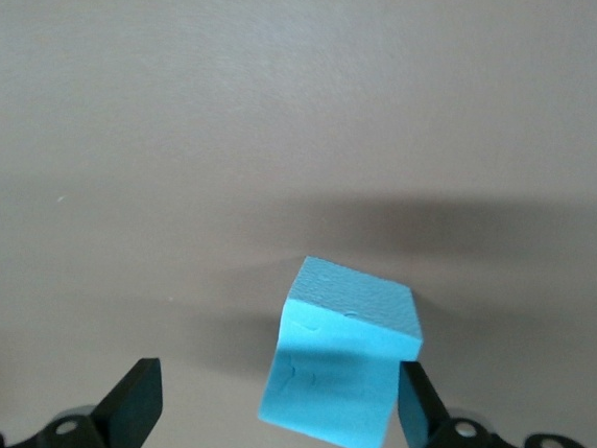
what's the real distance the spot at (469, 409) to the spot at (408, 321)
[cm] 9.7 cm
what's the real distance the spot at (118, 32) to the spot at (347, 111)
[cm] 13.1 cm
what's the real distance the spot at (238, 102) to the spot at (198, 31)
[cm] 4.2 cm
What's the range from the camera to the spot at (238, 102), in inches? 8.6 in
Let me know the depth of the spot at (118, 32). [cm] 21.9 cm
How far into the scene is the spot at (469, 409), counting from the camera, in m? 0.234 m
